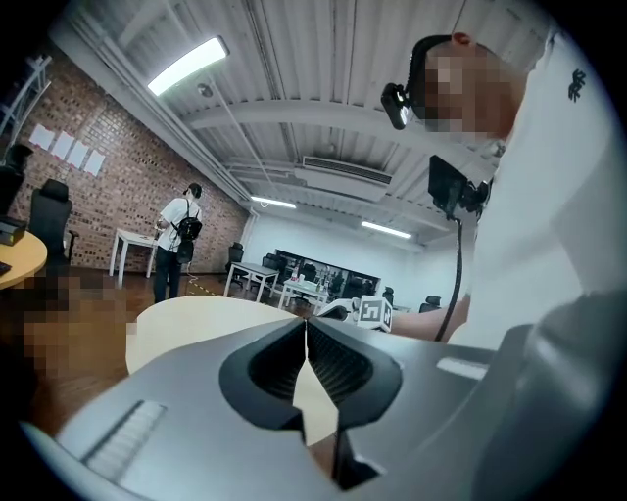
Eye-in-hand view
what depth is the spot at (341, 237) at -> 345.1 cm
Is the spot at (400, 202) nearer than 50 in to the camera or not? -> no
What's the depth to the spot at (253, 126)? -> 148.2 cm
